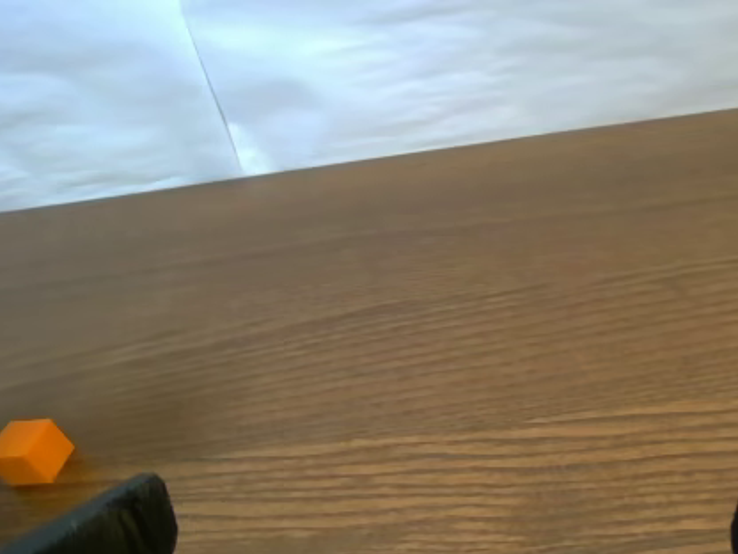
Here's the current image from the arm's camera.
Operator: whats the distance gripper tips -> the orange cube at [31, 450]
Robot: approximately 32.0 cm
